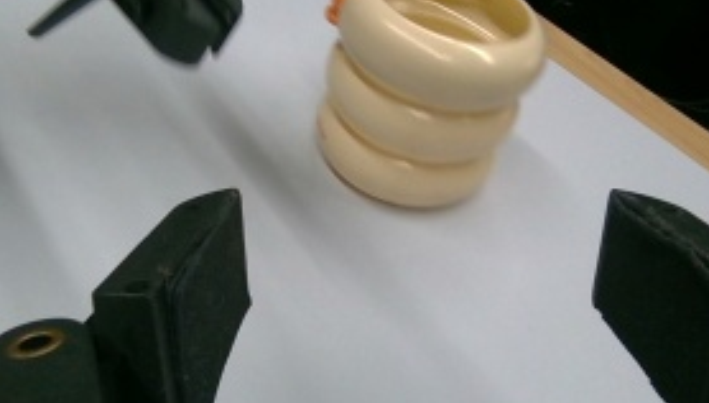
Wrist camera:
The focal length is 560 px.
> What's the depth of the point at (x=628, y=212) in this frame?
About 8.9 centimetres.
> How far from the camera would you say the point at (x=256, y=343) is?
Looks like 23.1 centimetres.
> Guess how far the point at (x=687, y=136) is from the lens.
About 45.6 centimetres from the camera.
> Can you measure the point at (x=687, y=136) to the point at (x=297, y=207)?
Best guess: 35.9 centimetres.
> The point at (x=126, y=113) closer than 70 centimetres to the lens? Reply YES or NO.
YES
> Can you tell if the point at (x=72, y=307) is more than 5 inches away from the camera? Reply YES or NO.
YES
